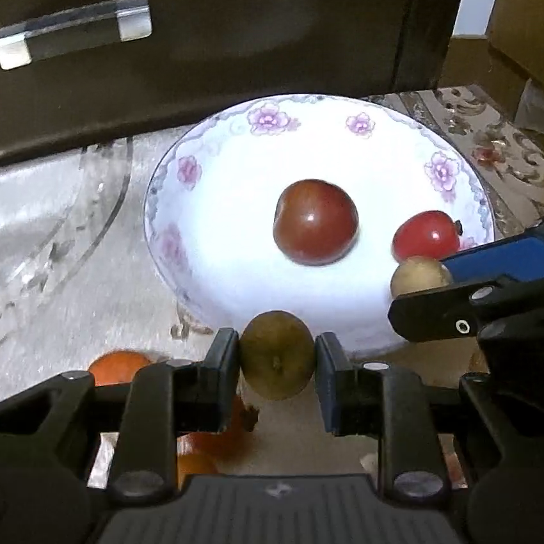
Prompt: Toward which side of the image, left or right, must the small bright red tomato @ (431, 233) move to be horizontally centred?
Response: Left.

Prompt: Does the width of the large dark red tomato @ (317, 218) exceed 2.1 cm? True or false?
Response: True.

Prompt: Vertically in the frame, which direction is the small brown-green round fruit @ (278, 351) from the large dark red tomato @ (317, 218): down or up?
Response: Down.

